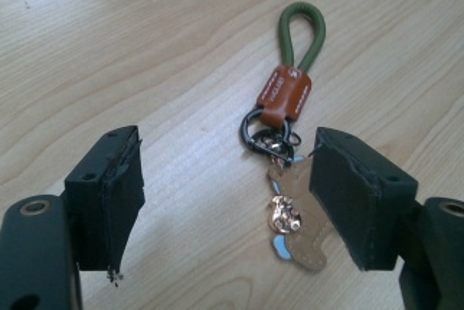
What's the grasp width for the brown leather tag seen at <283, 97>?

2.4 cm

